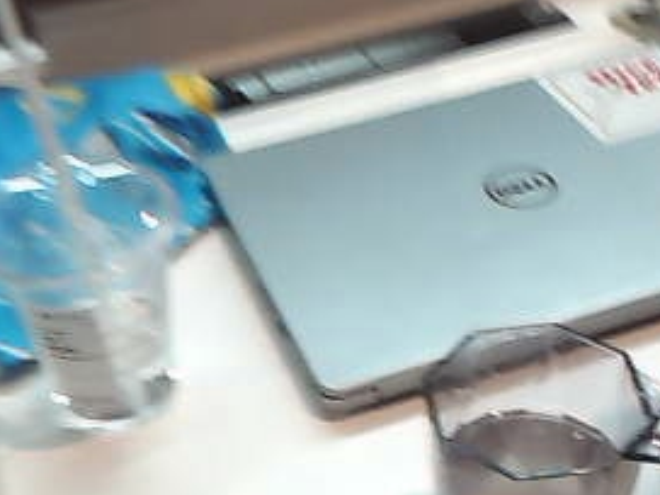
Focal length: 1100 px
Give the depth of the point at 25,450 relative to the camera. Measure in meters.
0.53 m
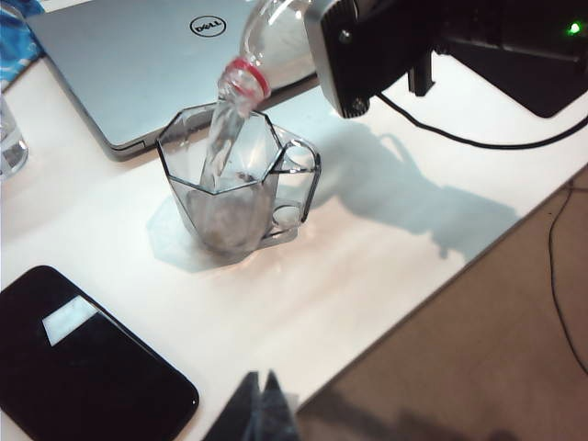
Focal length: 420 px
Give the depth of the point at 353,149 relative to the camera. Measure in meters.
0.41 m
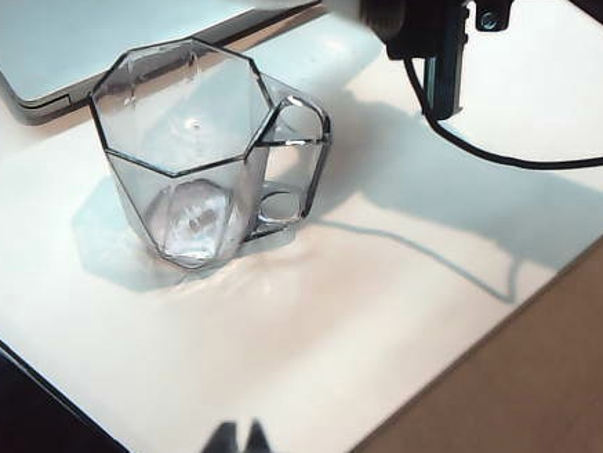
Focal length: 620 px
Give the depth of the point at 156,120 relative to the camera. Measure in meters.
0.31 m
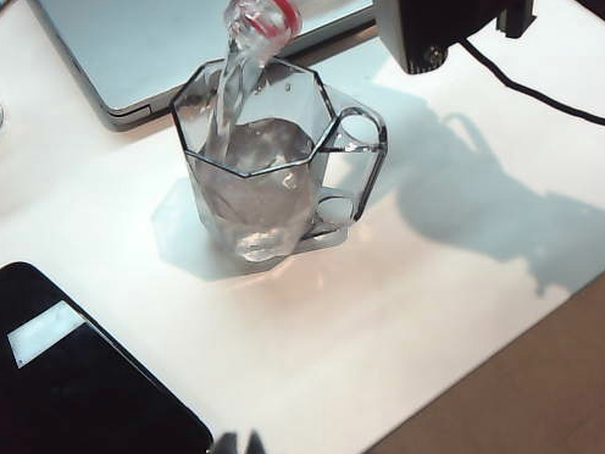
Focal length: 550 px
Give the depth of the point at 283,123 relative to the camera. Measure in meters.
0.31 m
